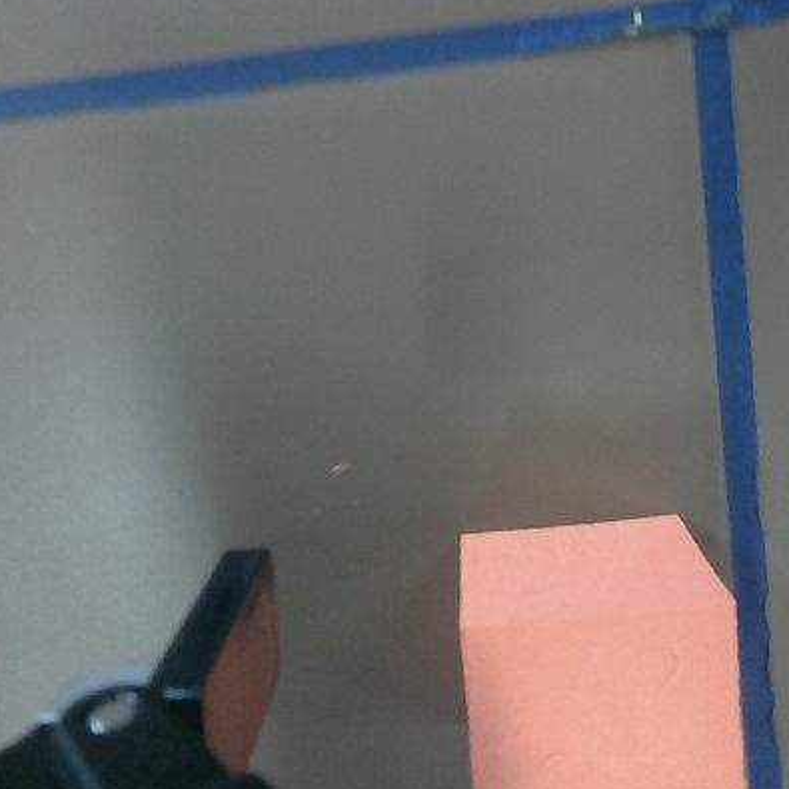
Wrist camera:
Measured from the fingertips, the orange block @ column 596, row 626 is 5.0 cm away.
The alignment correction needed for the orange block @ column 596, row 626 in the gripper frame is 1.2 cm right and 3.0 cm down.
